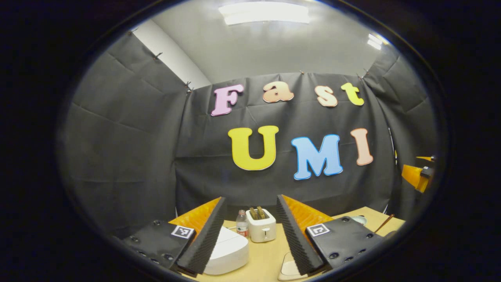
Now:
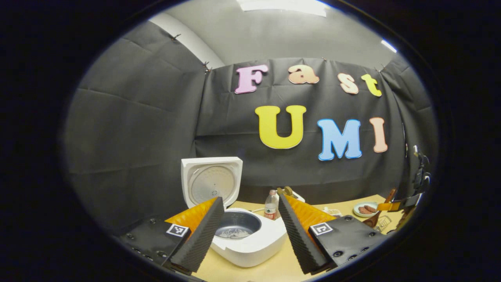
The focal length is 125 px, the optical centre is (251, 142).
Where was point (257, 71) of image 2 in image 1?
[233, 91]
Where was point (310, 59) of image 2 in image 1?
[287, 74]
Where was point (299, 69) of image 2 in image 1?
[274, 87]
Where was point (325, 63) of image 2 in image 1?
[302, 76]
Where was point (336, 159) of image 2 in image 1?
[314, 177]
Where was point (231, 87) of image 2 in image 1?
[208, 109]
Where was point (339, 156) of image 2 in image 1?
[317, 173]
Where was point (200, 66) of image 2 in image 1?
[182, 86]
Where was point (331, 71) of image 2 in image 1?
[308, 85]
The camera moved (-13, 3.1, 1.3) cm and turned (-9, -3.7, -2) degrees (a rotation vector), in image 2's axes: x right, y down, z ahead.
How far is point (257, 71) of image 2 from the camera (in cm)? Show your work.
Same point in image 1: (233, 91)
Lens distortion: too large to triangulate
Estimated depth ≈ 95.9 cm
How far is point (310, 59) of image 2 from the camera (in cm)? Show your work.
Same point in image 1: (287, 74)
Lens distortion: too large to triangulate
Estimated depth ≈ 81.1 cm
